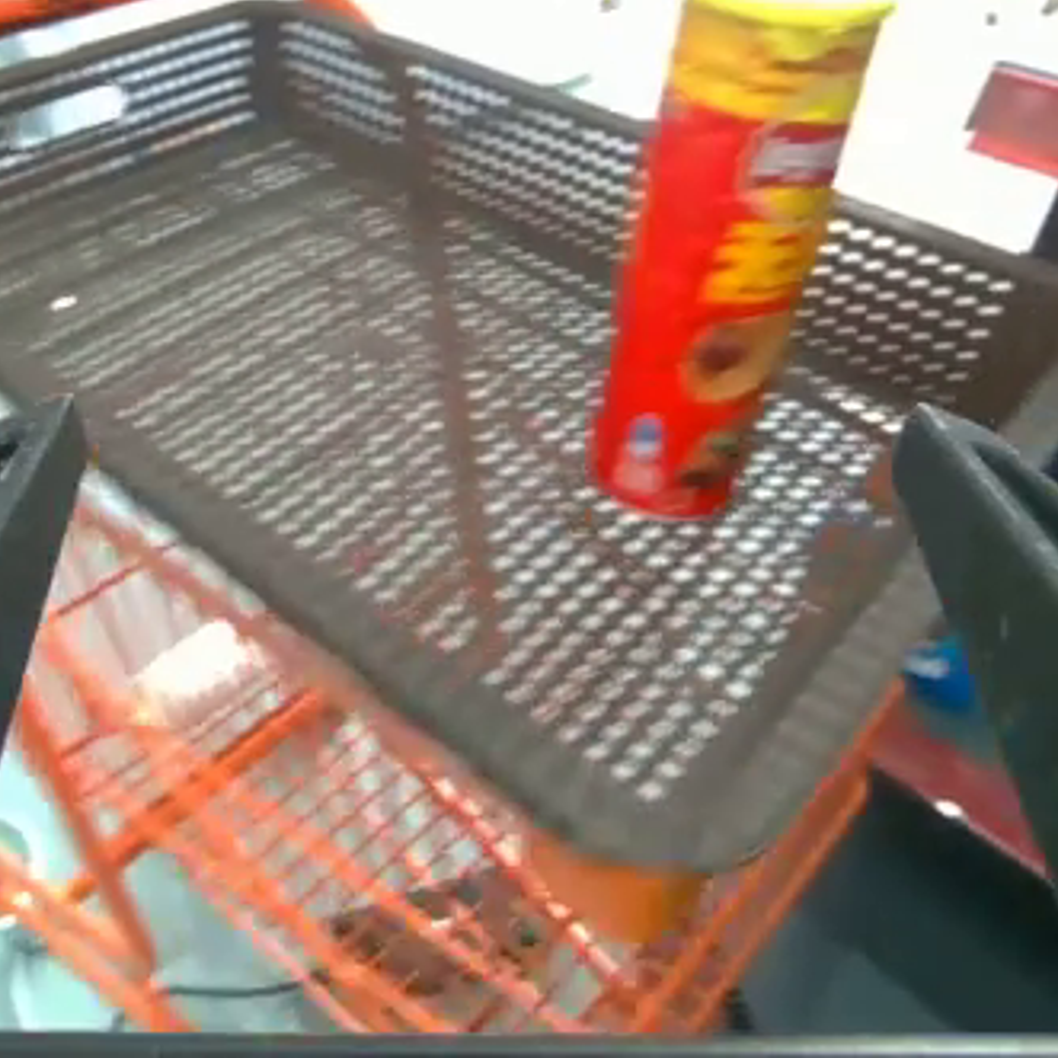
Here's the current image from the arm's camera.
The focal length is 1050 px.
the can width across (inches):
2.4
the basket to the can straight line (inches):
11.3
